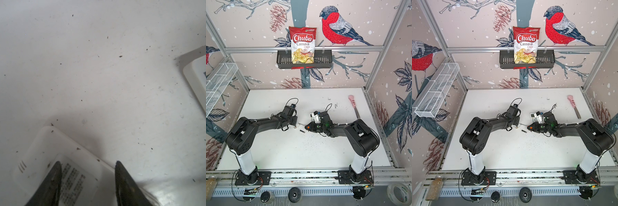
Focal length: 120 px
Approach-axis distance from fingertips to the remote control located at (38, 151), please. A rough figure will do.
1 cm
Can you see if the remote control located at (38, 151) is left of the fingertips?
(A) No
(B) Yes
(B) Yes
